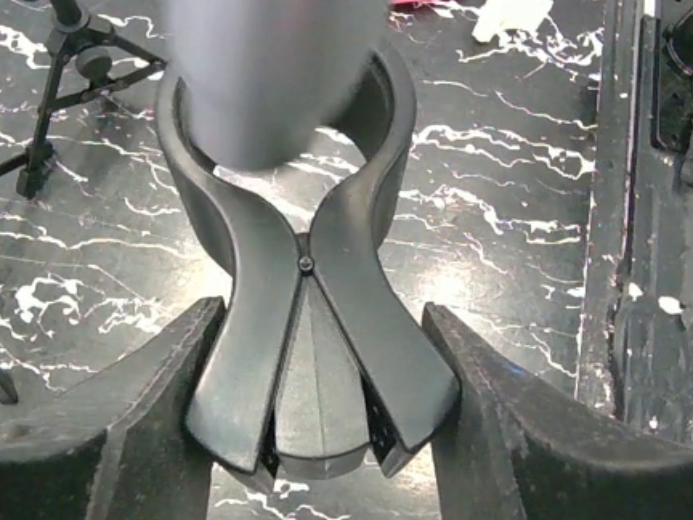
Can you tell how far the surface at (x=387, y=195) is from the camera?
138 millimetres
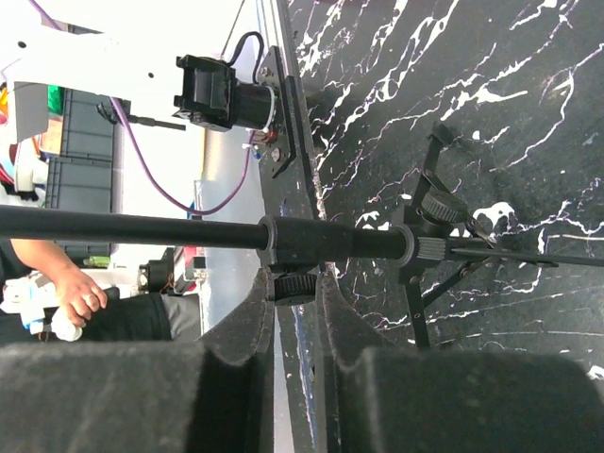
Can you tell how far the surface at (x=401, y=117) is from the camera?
318 millimetres
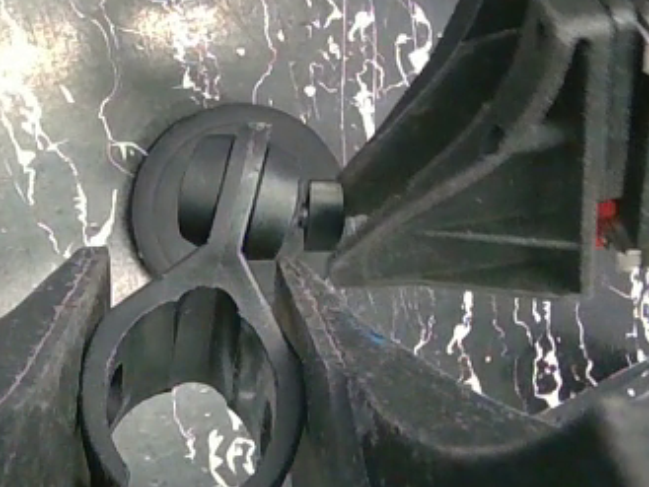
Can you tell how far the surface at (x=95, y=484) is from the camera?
114 millimetres
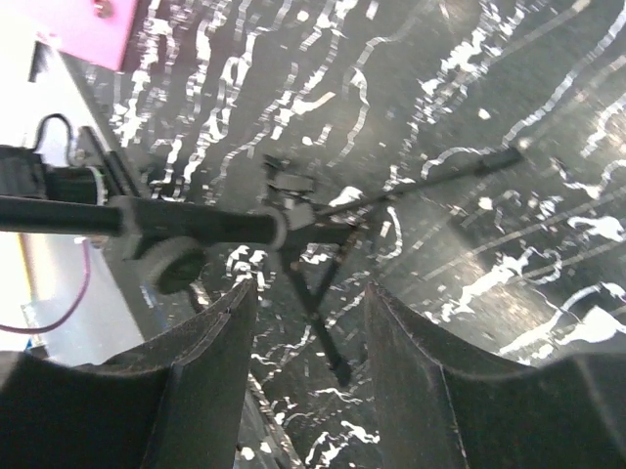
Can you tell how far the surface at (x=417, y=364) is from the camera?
74 millimetres
